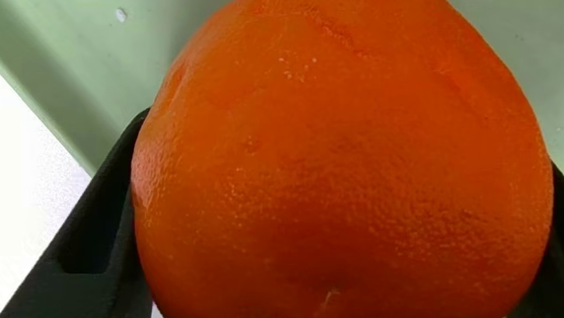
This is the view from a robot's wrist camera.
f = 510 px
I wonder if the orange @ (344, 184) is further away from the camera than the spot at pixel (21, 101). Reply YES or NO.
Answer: NO
